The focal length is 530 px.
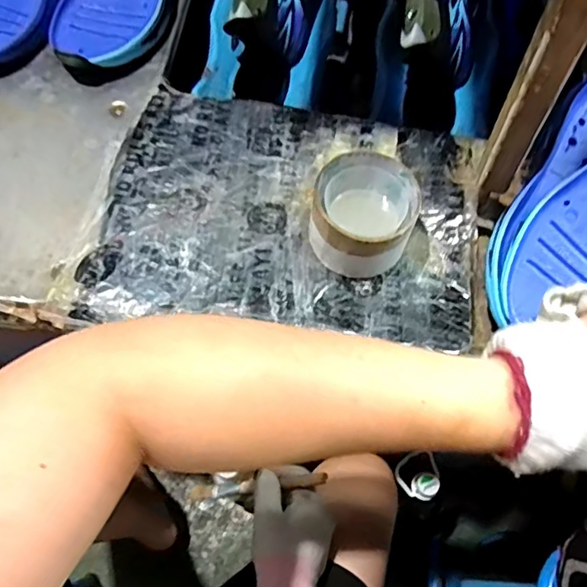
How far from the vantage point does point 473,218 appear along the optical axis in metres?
0.434

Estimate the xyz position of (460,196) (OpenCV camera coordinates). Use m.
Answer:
(0.141, -0.079, 0.444)

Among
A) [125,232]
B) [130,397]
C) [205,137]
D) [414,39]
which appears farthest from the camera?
[414,39]

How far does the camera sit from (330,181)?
0.412 m

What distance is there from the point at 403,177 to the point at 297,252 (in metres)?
0.101

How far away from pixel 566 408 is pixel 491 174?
20.5cm

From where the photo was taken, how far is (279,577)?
15.98 inches

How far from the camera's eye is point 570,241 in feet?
1.204

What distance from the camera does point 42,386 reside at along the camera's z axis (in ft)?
0.710

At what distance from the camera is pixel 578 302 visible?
0.281 m

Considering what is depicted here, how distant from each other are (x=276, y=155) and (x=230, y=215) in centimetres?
7.0

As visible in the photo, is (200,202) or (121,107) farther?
(121,107)

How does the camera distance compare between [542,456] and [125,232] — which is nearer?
[542,456]

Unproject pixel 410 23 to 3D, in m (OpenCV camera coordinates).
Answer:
(0.123, -0.270, 0.566)

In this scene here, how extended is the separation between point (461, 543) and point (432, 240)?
2.090 feet

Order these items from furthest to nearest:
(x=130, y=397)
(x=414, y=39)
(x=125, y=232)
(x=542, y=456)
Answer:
(x=414, y=39), (x=125, y=232), (x=542, y=456), (x=130, y=397)

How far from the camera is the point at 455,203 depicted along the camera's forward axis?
44.3cm

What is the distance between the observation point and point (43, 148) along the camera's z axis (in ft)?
1.613

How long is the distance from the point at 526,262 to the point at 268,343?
0.726 feet

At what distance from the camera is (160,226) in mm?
448

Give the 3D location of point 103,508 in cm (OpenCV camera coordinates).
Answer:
(-7.4, 8.6, 21.1)

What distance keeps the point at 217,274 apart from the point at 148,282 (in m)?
0.051
